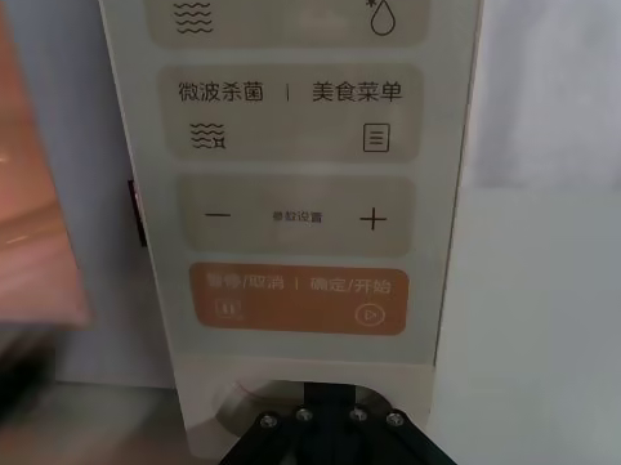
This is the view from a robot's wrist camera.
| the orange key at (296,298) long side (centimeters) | 6 |
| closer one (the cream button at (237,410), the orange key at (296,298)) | orange key |
